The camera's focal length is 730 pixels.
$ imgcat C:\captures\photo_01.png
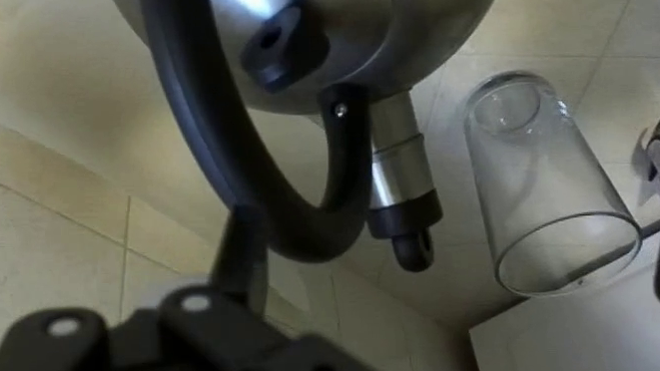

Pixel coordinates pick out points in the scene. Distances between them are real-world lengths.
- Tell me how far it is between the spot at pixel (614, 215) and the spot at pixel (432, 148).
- 163mm
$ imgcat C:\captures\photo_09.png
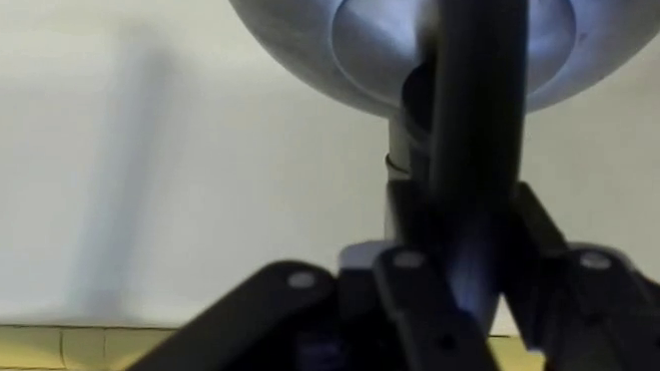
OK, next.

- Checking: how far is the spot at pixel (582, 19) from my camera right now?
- 186mm
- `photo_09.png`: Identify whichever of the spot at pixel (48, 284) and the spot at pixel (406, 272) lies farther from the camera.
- the spot at pixel (48, 284)
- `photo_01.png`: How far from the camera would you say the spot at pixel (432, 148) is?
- 541mm
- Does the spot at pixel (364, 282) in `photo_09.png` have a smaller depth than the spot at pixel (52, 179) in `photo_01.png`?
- yes
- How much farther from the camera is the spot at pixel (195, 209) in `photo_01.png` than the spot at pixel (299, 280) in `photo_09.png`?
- 382mm
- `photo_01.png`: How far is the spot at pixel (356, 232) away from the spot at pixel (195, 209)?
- 273mm
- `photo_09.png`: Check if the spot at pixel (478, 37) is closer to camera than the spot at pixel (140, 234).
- yes
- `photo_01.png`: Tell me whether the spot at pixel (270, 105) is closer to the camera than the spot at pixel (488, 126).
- yes
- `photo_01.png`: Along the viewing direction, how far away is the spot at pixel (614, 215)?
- 407mm
